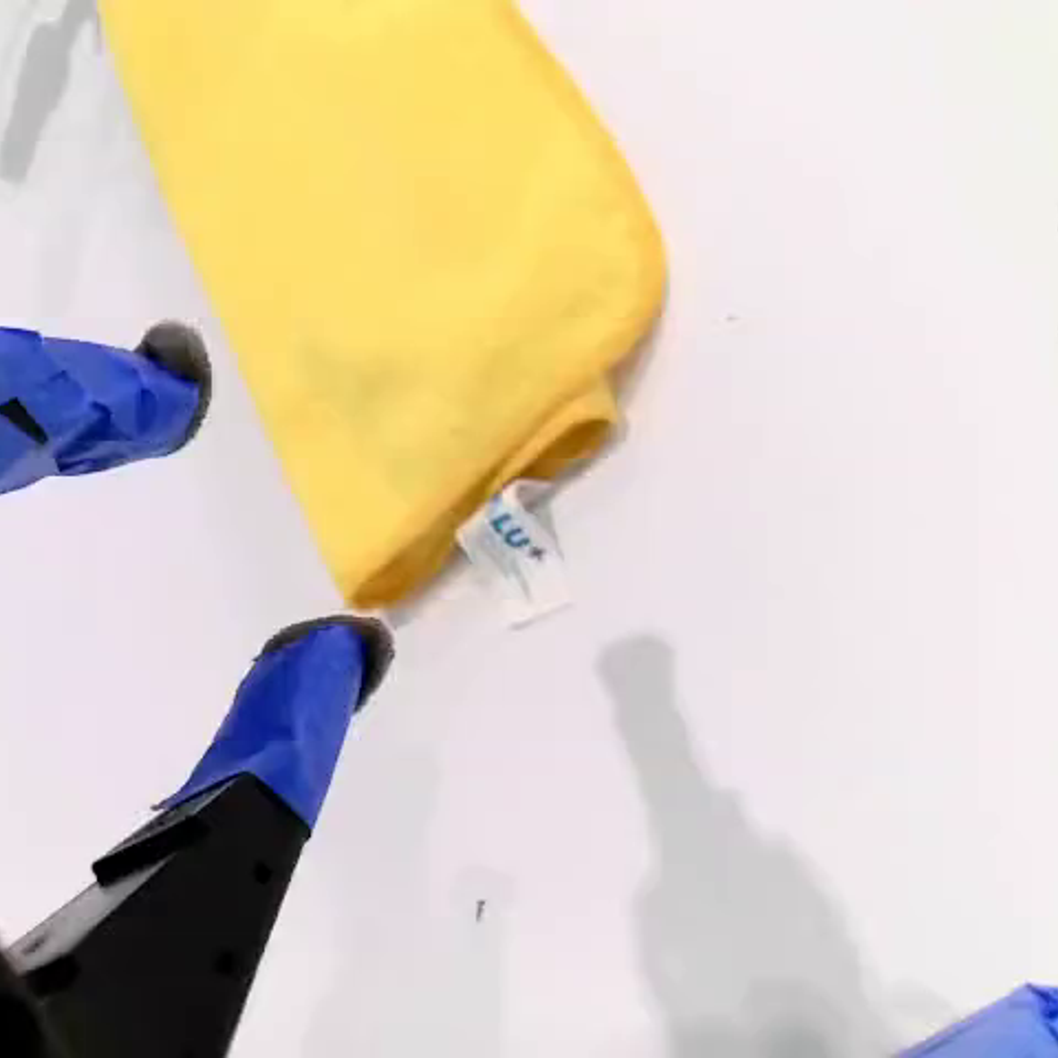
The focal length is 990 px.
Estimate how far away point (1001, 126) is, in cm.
17.8
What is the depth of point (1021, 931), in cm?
17.0
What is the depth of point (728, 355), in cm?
20.9
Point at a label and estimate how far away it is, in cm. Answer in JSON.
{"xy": [510, 545], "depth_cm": 23.4}
